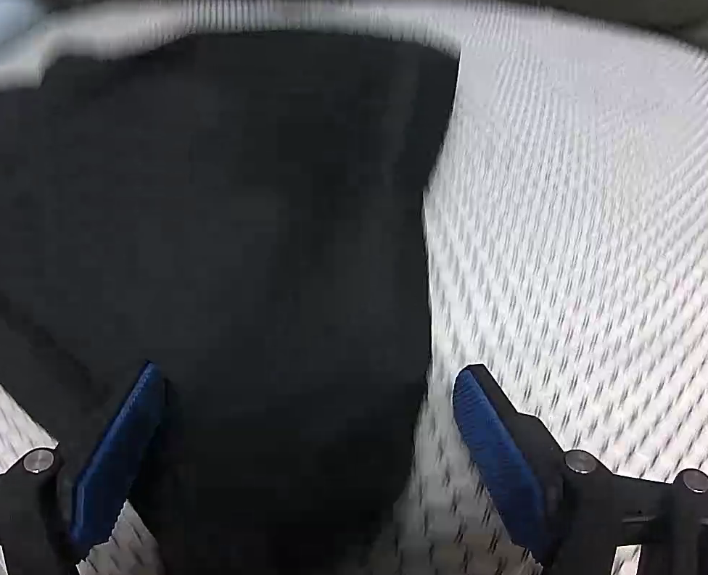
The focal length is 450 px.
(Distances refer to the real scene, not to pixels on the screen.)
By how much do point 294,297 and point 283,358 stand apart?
22 mm

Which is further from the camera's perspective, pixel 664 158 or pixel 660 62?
pixel 660 62

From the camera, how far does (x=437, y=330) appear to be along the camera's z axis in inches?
6.21

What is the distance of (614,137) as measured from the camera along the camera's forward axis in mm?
231

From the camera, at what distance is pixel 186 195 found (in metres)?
0.167

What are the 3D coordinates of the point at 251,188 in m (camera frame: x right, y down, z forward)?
(-0.040, -0.039, 0.168)

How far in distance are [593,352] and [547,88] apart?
20.8cm

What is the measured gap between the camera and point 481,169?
21.2cm

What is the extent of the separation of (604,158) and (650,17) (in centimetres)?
30.9

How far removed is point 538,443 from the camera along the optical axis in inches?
3.28

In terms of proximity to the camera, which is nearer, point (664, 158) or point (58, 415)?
point (58, 415)

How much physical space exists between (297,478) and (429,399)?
5.0 centimetres

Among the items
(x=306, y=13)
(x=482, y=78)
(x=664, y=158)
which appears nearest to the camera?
(x=664, y=158)

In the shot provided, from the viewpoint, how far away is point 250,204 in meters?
0.163

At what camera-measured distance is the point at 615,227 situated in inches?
7.25

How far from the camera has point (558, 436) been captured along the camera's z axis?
130 mm

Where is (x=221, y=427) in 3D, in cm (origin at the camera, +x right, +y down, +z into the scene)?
(-3.6, 3.9, 11.6)

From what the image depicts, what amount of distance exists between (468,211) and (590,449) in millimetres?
114

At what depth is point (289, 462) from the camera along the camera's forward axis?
114mm

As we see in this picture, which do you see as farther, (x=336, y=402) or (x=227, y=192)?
(x=227, y=192)

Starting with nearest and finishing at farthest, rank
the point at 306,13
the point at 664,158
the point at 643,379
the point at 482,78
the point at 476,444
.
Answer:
the point at 476,444
the point at 643,379
the point at 664,158
the point at 482,78
the point at 306,13

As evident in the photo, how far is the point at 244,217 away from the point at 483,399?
0.105 m

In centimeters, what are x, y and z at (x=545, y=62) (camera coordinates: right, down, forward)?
(15.7, -17.3, 29.7)
